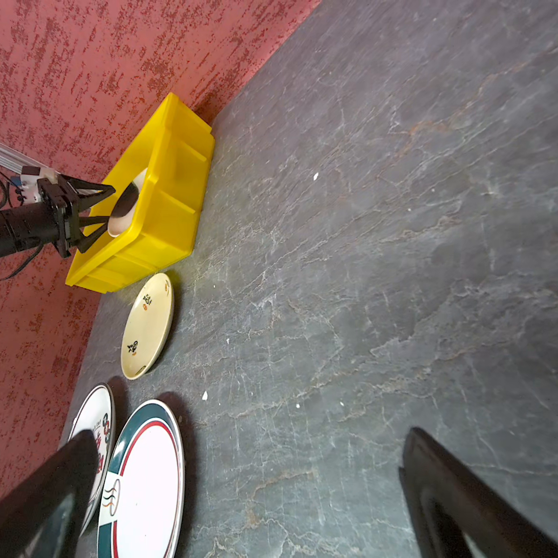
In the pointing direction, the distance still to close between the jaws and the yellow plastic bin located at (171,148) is 43 cm.
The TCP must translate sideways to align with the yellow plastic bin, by 10 cm left.
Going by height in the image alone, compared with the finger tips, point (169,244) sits higher.
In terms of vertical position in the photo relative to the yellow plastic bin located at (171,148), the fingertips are further down.
